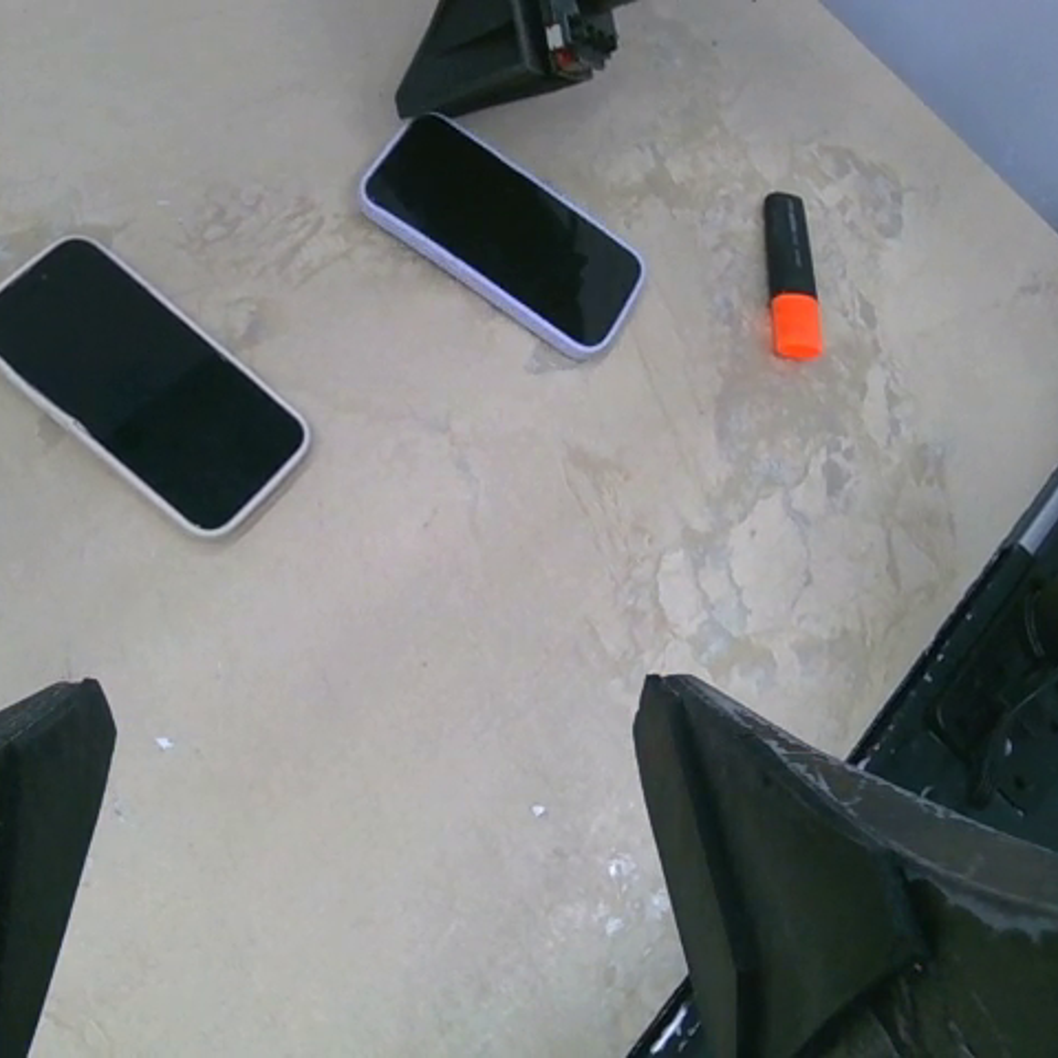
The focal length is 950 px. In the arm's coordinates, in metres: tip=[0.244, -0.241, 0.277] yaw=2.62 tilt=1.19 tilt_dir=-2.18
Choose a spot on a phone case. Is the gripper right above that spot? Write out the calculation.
Phone case: pixel (375, 214)
Spot straight below the gripper: (264, 811)
Error right in the picture: about 0.037 m
Error up in the picture: about 0.293 m
Picture right, in the arm's axes = (cos(yaw), sin(yaw)) = (cos(2.62), sin(2.62)) = (-0.867, 0.498)
Picture up, in the arm's axes = (-sin(yaw), cos(yaw)) = (-0.498, -0.867)
Move = error right * picture right + error up * picture up = 0.037 * (-0.867, 0.498) + 0.293 * (-0.498, -0.867) = (-0.178, -0.236) m
Goal = tip + move = (0.244, -0.241) + (-0.178, -0.236) = (0.066, -0.477) m
Distance to move = sqrt((-0.178)^2 + (-0.236)^2) = 0.296 m
Lined up (within 0.02 m)? 0.296 >= 0.02, so no
